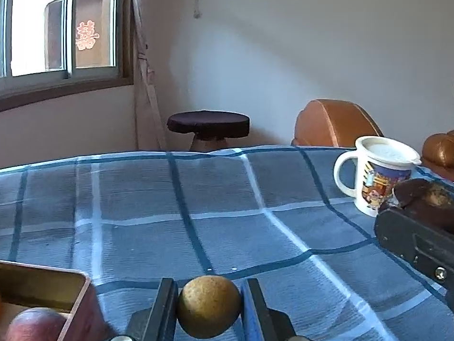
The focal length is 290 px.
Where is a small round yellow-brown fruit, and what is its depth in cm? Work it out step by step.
Pixel: (209, 307)
Edges: (209, 275), (209, 338)
Size in pixels = 338 − 275 = 63 px
Real size ≈ 2.5 cm
Depth = focal length × real size / size in pixels = 290 × 2.5 / 63 = 11.5 cm
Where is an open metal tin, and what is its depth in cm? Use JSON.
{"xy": [22, 279], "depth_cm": 19.6}
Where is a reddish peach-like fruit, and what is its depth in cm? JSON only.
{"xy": [34, 333], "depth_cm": 13.4}
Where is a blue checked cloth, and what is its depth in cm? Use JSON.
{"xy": [155, 217], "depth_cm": 33.9}
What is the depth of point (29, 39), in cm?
119.4
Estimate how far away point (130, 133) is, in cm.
234.1
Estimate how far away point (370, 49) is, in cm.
189.8
